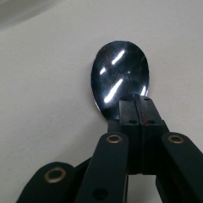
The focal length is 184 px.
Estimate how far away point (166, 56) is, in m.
0.138
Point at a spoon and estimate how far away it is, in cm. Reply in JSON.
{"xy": [120, 76], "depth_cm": 10.0}
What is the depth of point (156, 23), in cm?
15.0
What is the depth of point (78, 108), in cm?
11.6
